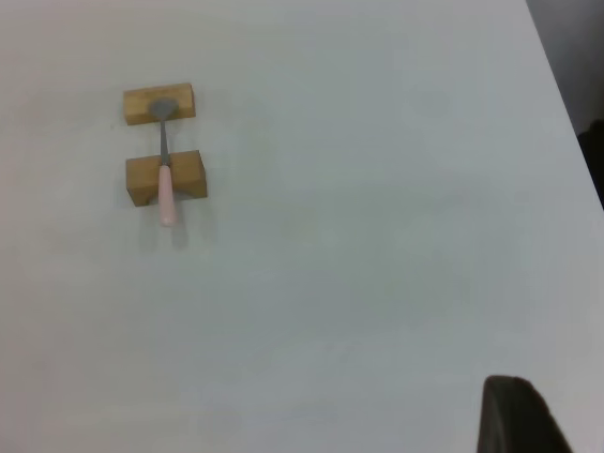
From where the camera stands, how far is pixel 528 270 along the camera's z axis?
50.7cm

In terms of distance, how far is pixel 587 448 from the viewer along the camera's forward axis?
1.439ft

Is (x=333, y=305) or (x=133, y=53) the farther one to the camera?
(x=133, y=53)

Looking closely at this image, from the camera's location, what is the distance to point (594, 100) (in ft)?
3.395

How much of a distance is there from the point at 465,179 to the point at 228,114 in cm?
21.8

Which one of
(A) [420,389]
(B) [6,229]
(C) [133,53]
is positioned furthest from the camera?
(C) [133,53]

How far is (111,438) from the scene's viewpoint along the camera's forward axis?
0.451 m

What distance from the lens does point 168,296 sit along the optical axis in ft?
1.655

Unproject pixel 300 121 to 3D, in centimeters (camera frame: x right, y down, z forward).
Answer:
(-0.1, -9.4, 58.8)

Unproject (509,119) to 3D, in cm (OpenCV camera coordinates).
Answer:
(18.4, -9.5, 58.3)

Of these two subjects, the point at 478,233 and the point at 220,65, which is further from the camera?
the point at 220,65

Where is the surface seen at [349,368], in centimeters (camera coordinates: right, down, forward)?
(3.5, 10.4, 47.0)

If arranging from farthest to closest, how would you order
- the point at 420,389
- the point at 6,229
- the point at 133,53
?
the point at 133,53 > the point at 6,229 > the point at 420,389

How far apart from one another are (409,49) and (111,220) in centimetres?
31.8

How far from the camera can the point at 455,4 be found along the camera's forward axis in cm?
65.6

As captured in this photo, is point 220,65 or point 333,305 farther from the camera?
point 220,65

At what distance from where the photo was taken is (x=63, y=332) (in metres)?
0.492

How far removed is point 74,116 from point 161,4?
15.5 centimetres

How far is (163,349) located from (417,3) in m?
0.420

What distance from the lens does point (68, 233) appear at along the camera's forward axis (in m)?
0.536

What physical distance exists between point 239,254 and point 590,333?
272mm

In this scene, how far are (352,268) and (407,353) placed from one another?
3.16 inches

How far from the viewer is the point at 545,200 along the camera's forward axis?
1.768ft
